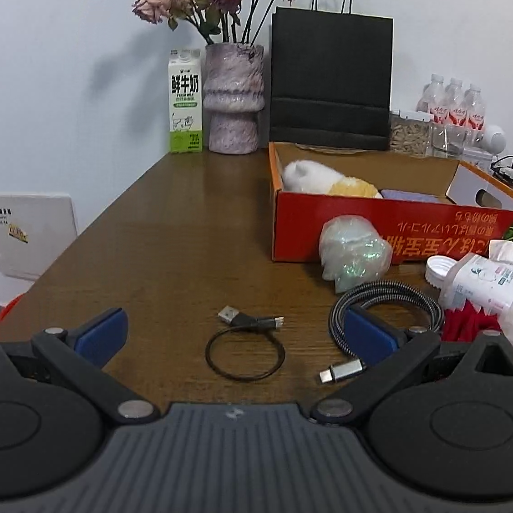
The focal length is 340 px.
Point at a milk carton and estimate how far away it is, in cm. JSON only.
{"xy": [184, 63], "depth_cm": 67.3}
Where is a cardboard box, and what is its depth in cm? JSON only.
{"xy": [478, 210], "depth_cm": 27.9}
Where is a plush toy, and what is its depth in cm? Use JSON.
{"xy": [308, 176], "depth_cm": 37.8}
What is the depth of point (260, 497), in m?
0.037
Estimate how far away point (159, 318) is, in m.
0.253
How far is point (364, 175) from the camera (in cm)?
50.7
